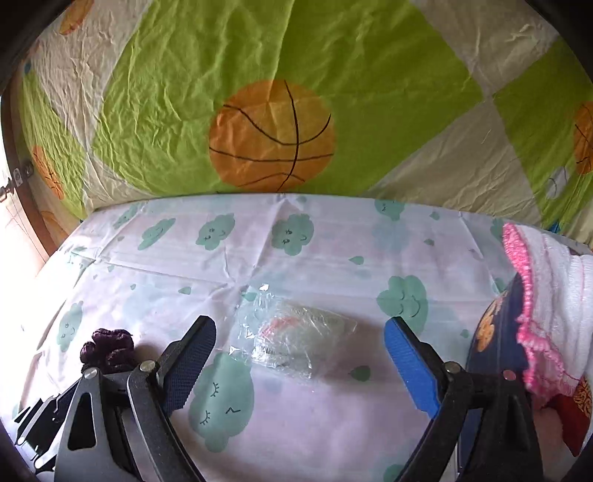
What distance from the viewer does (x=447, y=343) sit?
0.445ft

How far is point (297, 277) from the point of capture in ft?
0.645

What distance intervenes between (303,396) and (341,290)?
90mm

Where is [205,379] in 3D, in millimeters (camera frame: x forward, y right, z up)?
(128, -63, -84)

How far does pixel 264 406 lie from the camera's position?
0.116 m

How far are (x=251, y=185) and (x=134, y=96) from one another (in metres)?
0.210

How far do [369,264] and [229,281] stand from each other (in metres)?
0.128

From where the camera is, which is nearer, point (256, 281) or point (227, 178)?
point (256, 281)

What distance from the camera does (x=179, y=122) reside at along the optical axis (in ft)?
0.682

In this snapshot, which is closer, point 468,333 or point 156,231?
point 468,333

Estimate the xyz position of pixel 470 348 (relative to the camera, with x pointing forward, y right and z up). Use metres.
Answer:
(0.126, 0.130, -0.070)

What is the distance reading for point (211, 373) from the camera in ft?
0.433

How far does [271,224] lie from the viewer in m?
0.256

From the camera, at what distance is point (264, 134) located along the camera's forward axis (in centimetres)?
22.0

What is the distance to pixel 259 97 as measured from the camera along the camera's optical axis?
0.187m

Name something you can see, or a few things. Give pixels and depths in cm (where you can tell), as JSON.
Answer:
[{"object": "green basketball-print cloth", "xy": [271, 130], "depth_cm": 21.7}, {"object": "clear plastic packet", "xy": [297, 343]}]

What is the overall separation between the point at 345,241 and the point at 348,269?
0.128 ft

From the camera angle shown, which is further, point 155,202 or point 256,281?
point 155,202
